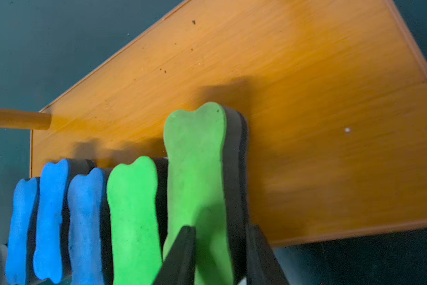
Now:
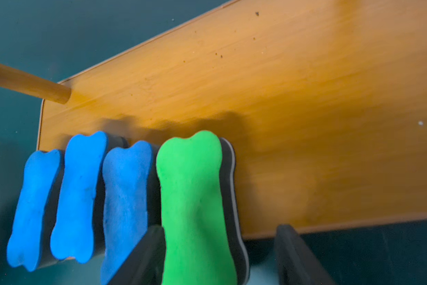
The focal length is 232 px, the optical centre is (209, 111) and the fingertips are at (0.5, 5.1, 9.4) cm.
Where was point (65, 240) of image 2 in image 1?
[43, 262]
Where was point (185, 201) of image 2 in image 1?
[129, 228]
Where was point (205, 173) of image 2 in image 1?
[144, 199]
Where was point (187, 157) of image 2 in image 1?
[130, 184]
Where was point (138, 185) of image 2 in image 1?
[93, 212]
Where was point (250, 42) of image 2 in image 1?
[189, 54]
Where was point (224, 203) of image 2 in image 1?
[160, 230]
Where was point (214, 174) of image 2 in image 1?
[151, 201]
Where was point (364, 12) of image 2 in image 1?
[293, 7]
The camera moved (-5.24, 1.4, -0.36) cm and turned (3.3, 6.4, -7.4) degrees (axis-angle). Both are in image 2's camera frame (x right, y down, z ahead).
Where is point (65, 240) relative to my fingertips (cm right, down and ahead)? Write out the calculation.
Same point in image 1: (43, 262)
Lens distortion: small
Without the rotation = (43, 262) rotated by (-3.3, -6.4, 7.4) degrees = (-30, 270)
Parallax in x = -30 - 65 = -95 px
Pixels from centre = -30 - 209 = -239 px
Depth = (focal length · move right - pixels from centre · move ahead) / parallax = (232 · (-5.24) - (-239) · (-0.36)) / (-95) = (-1215.68 - 86.04) / (-95) = -1301.72 / (-95) = 13.7 cm
Right of the camera ≈ -8.5 cm
Down from the camera ≈ 7.1 cm
Offset = (right, down, depth) - fingertips = (-8.5, 7.1, 13.7) - (0.5, 5.1, 9.4) = (-9.0, 2.0, 4.3) cm
If I closed now, would that point be between the fingertips? no
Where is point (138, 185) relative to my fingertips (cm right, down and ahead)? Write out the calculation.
Same point in image 1: (93, 212)
Lens distortion: small
Without the rotation = (93, 212) rotated by (-3.3, -6.4, 7.4) degrees = (40, 217)
Parallax in x = 40 - 138 = -98 px
Pixels from centre = 40 - 209 = -169 px
Depth = (focal length · move right - pixels from centre · move ahead) / parallax = (232 · (-5.24) - (-169) · (-0.36)) / (-98) = (-1215.68 - 60.84) / (-98) = -1276.52 / (-98) = 13.0 cm
Right of the camera ≈ -4.0 cm
Down from the camera ≈ 3.9 cm
Offset = (right, down, depth) - fingertips = (-4.0, 3.9, 13.0) - (0.5, 5.1, 9.4) = (-4.5, -1.2, 3.6) cm
If I closed now, would that point be between the fingertips? no
